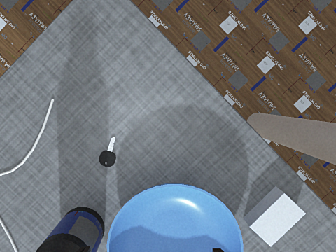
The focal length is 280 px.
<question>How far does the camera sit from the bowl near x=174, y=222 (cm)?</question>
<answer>40.0</answer>
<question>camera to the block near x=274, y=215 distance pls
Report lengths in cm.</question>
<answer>37.8</answer>
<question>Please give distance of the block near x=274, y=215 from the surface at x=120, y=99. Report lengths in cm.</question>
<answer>26.1</answer>
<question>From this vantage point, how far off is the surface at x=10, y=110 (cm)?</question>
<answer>38.1</answer>
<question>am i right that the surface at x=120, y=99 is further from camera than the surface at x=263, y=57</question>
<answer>No</answer>
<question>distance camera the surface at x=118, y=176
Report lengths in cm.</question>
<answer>39.5</answer>
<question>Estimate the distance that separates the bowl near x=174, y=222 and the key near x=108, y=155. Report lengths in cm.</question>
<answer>13.5</answer>
